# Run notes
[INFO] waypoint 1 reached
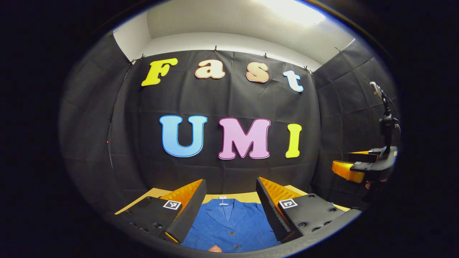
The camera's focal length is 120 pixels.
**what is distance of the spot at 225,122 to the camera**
74.6 centimetres.

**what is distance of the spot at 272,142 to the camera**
77.7 centimetres.

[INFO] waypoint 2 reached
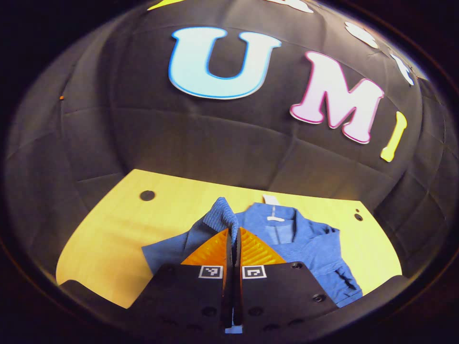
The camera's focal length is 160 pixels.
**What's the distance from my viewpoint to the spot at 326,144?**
44.6 centimetres.

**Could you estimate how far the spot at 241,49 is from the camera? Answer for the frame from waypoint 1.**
83.3 centimetres.

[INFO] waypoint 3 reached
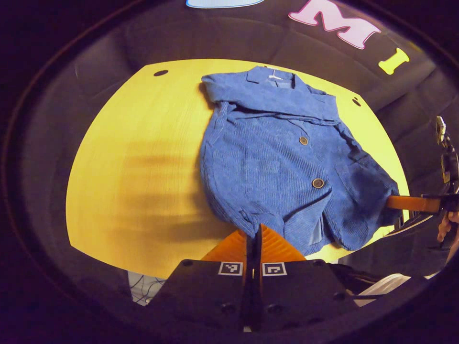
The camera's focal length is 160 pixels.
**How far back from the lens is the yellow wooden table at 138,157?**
26.5 centimetres.

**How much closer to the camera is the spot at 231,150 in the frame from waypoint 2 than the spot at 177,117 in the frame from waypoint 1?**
21.2 centimetres.

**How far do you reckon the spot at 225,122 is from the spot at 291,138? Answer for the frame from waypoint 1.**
51.5 centimetres.

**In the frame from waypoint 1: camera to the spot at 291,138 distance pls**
79.0 centimetres.

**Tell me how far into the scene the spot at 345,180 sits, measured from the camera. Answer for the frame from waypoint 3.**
25.5 centimetres.

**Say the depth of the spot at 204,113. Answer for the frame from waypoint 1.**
73.0 centimetres.

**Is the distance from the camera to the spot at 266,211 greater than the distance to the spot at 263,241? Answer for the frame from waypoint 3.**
Yes.

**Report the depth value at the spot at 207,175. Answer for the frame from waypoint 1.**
72.2 centimetres.

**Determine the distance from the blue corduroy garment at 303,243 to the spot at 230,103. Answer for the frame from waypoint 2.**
49.1 centimetres.

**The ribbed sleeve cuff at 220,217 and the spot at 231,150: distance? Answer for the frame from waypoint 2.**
34.5 centimetres.

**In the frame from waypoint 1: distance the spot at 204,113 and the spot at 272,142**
52.3 centimetres.

